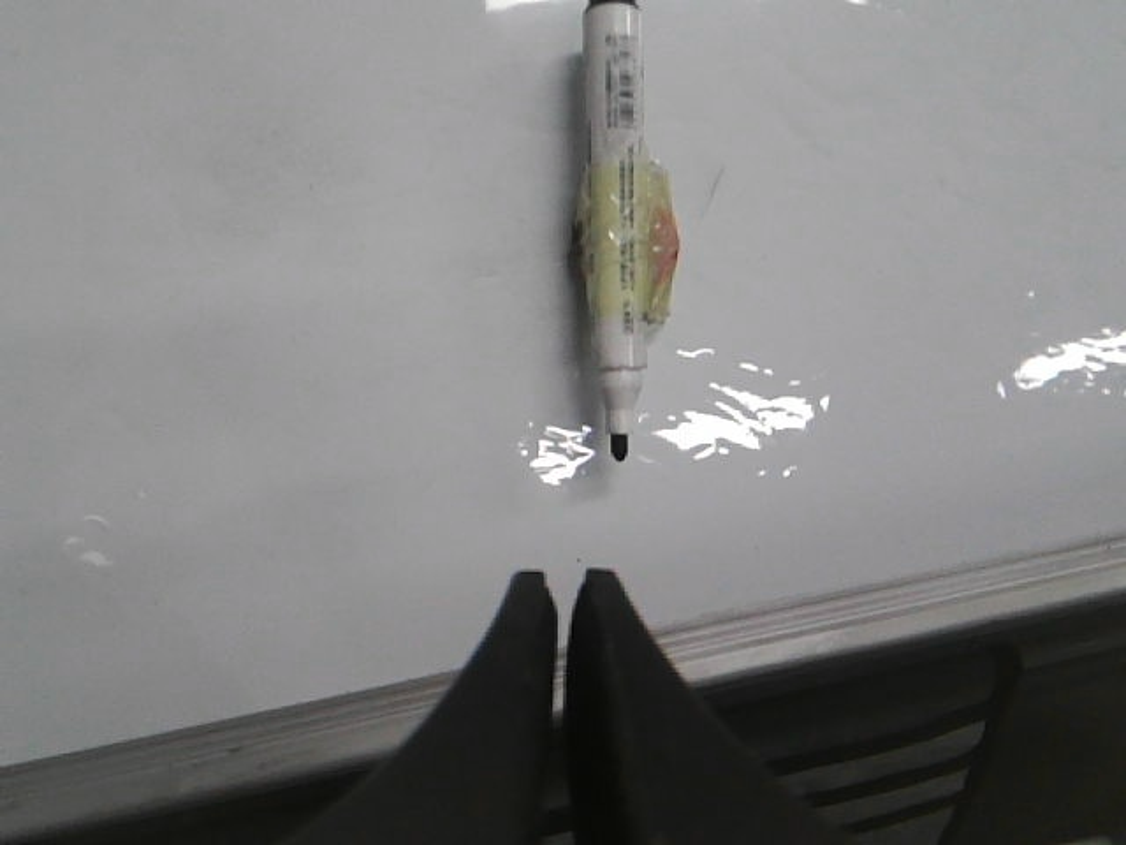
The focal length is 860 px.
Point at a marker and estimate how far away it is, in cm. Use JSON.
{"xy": [627, 224], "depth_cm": 23.1}
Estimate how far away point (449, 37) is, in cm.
25.5
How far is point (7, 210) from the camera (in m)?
0.241
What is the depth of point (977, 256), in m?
0.271
